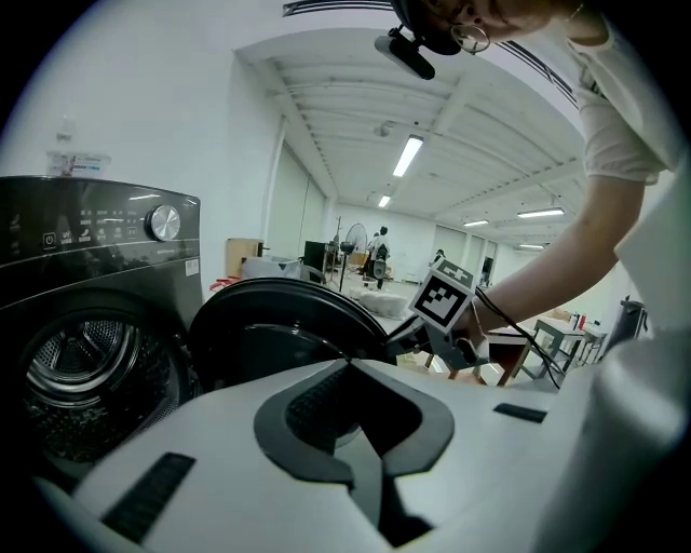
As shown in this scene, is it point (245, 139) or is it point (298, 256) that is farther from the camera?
point (298, 256)

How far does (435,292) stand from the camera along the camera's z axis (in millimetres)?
203

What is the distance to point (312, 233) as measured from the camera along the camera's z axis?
4630 mm

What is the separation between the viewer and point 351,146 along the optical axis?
8.320 ft

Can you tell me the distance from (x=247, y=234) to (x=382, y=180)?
3625 millimetres

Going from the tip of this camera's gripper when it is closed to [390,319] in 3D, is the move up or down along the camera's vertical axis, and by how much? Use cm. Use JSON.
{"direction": "down", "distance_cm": 68.7}

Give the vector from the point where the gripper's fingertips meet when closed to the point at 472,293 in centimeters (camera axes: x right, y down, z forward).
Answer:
(15.2, -3.3, 6.2)

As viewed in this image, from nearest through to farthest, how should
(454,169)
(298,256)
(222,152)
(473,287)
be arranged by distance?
(473,287)
(222,152)
(454,169)
(298,256)

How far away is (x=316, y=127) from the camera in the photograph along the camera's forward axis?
2.08m

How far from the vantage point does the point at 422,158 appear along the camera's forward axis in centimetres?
240.8

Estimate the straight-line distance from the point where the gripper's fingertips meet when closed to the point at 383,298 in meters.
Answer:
2.77

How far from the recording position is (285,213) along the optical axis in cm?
280.2

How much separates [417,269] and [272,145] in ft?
16.15

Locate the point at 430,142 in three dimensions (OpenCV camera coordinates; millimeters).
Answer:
(1330, -2099, 1911)

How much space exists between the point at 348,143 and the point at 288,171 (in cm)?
119.1

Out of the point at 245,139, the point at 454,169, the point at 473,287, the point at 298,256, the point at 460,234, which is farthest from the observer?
the point at 460,234

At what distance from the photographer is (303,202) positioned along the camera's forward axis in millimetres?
3540

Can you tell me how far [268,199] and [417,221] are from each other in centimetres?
458.0

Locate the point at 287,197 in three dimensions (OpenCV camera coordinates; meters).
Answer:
(-1.059, -1.488, 2.749)

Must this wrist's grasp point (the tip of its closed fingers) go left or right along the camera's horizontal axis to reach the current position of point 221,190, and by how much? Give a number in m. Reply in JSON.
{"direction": "left", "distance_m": 1.106}

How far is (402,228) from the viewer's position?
4.98 meters

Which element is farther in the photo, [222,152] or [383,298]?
[383,298]

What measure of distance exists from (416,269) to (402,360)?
405.2cm

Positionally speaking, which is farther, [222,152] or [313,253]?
[313,253]

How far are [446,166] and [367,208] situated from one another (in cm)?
285.5

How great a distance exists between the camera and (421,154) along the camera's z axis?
2325mm

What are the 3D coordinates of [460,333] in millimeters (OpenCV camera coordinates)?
(190, 92, 224)
